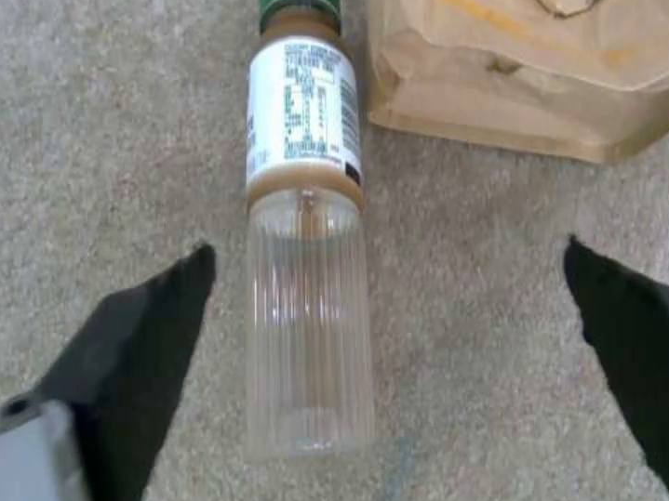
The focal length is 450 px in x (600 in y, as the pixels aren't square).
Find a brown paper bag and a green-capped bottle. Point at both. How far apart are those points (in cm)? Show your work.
Brown paper bag: pixel (551, 52), depth: about 19.1 cm
Green-capped bottle: pixel (307, 238), depth: about 18.5 cm
Difference in the image plane: about 11.9 cm
Depth difference = 19.1 - 18.5 = 0.6 cm
Total distance = sqrt(difference in the image plane^2 + depth difference^2) = sqrt(11.9^2 + 0.6^2) = 11.9 cm
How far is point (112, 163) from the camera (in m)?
0.229
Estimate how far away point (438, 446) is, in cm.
21.3
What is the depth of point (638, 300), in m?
0.100
